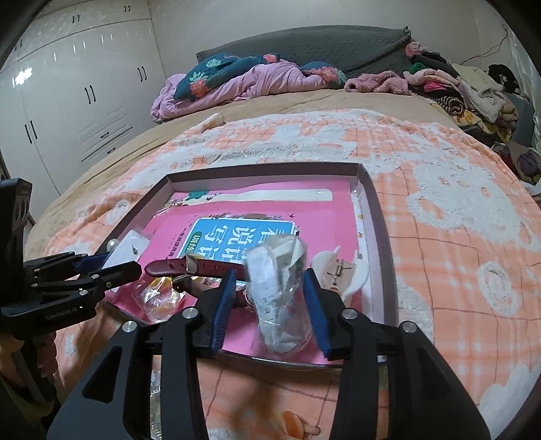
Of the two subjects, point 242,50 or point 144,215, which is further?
point 242,50

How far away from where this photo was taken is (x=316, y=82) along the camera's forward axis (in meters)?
1.101

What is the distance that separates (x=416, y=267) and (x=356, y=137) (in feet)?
1.135

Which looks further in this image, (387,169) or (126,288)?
(387,169)

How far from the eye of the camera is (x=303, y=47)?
1.341 m

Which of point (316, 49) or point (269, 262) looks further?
point (316, 49)

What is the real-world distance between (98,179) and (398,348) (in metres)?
0.986

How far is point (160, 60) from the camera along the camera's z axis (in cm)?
188.2

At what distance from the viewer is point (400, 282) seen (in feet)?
0.476

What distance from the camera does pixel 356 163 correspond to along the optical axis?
0.778 ft

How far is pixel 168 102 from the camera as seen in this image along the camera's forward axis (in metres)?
1.260

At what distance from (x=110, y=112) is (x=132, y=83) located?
48.9 cm

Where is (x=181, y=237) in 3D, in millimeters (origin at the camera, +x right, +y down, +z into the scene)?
(-107, 18, 238)

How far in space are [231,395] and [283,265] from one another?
0.106 meters

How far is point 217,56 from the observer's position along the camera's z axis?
1.179 metres

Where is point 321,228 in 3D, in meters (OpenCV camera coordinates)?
(0.055, 0.007, 0.214)

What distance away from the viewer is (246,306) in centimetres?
15.3
